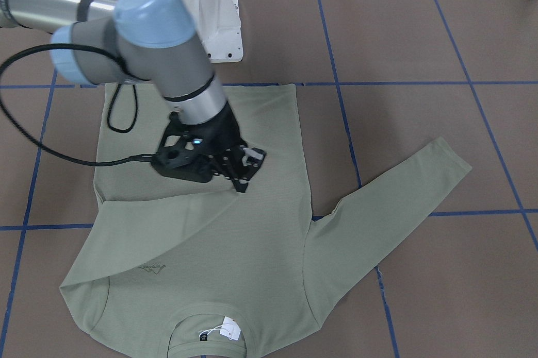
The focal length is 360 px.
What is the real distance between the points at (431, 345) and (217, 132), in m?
0.671
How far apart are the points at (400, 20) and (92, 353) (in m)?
1.263
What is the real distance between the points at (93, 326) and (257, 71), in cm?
77.2
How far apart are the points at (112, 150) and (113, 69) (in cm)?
51.2
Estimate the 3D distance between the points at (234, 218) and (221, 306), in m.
0.199
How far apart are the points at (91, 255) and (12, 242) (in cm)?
18.7
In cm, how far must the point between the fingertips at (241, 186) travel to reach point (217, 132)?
16.5
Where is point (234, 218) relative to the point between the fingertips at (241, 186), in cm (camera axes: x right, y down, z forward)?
-0.6, 8.1, 23.4
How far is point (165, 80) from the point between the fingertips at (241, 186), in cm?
25.9
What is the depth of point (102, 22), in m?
0.405
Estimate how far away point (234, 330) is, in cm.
73.6
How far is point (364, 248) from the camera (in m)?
0.820
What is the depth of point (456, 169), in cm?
92.1
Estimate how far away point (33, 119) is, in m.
0.927
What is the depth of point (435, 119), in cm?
98.9
